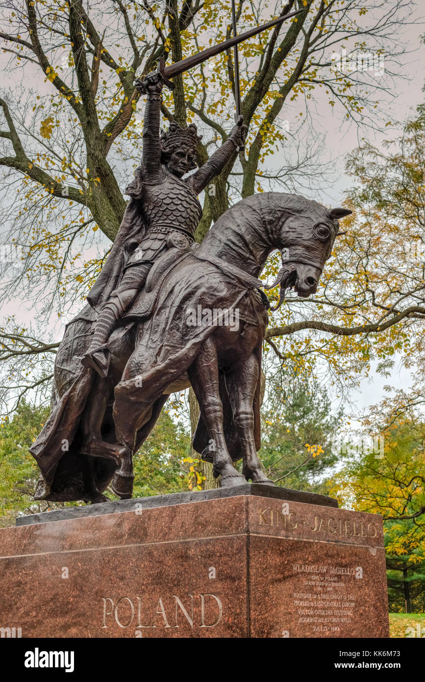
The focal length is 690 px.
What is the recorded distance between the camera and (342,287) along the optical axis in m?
14.4

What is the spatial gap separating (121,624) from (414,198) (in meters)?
12.5

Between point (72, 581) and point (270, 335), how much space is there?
7811 mm

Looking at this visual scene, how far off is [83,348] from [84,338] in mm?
89

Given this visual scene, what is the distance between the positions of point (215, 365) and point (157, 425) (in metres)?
16.7

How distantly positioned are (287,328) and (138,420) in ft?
24.1

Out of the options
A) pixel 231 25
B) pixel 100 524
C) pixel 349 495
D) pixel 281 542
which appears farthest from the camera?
pixel 349 495

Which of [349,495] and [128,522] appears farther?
[349,495]

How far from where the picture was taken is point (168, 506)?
4488mm

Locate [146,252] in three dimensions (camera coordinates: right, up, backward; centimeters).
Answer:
(-56, 75, -584)

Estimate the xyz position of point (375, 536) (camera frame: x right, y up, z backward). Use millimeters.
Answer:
(1145, -1370, -4840)

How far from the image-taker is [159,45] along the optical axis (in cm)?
1373

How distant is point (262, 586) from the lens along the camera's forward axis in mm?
3859

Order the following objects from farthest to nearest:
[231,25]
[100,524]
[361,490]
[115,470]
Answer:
[361,490]
[231,25]
[115,470]
[100,524]

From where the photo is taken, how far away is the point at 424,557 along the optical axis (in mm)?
18344

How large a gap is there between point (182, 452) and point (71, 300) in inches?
402

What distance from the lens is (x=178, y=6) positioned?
12.7 metres

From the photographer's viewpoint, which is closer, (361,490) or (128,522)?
(128,522)

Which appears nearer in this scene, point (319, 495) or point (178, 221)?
point (319, 495)

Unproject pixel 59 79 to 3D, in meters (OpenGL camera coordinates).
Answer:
(-2.82, 4.83, -12.70)

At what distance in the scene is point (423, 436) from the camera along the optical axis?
14.7m

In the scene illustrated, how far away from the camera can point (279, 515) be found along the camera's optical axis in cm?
417
